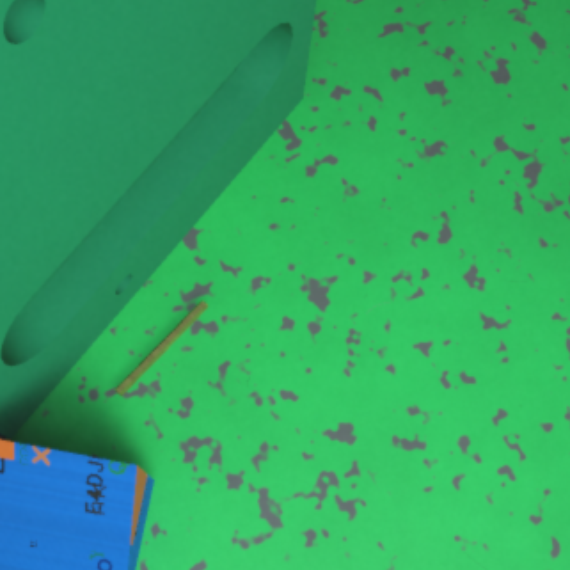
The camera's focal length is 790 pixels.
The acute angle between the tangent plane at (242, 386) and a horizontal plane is 0°.
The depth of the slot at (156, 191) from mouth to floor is 18 millimeters.
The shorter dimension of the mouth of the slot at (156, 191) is 46 millimeters.
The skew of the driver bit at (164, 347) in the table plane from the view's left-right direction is 48°.
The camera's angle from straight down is 19°.
